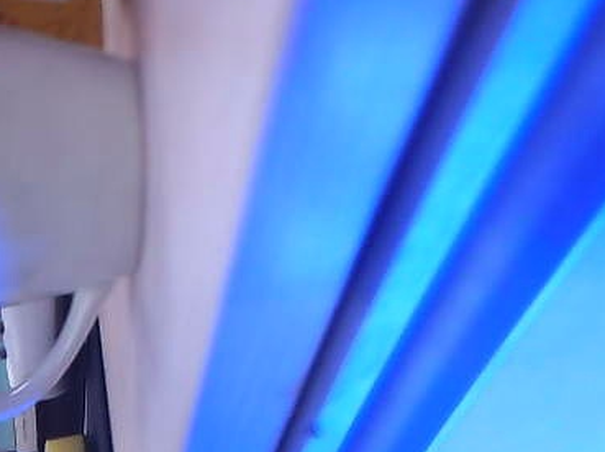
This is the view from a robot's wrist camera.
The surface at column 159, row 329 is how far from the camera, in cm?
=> 21.2 centimeters
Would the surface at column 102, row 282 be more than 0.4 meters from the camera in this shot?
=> no
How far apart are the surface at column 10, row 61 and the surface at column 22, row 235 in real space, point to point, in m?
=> 0.054 meters
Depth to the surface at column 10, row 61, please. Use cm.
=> 22.7 centimeters
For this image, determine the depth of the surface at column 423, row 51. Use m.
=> 0.099 meters
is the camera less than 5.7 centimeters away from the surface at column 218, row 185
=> no
